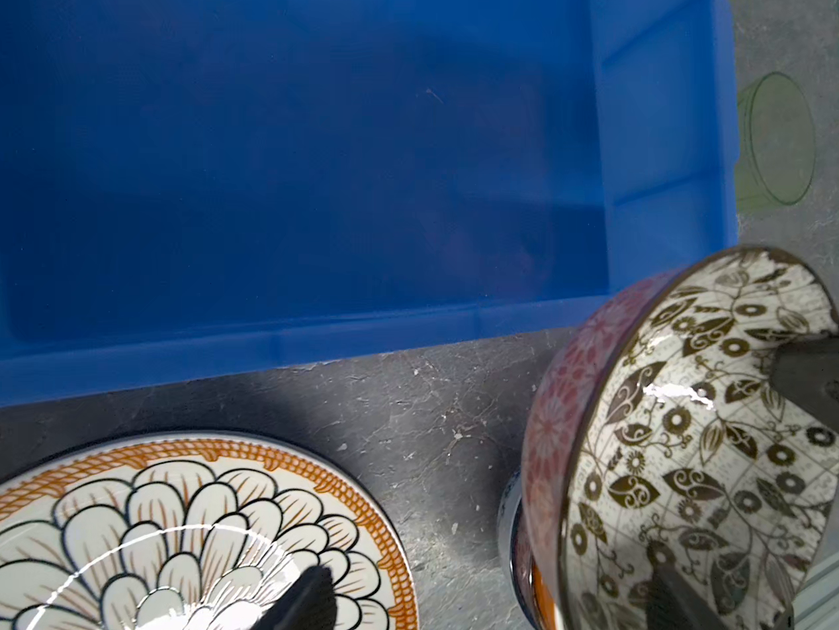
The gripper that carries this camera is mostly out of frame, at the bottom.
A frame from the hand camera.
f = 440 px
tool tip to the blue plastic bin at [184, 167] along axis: 16.0 centimeters.
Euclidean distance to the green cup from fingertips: 32.1 centimeters.
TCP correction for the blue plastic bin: Left by 13.9 centimeters; up by 6.2 centimeters.
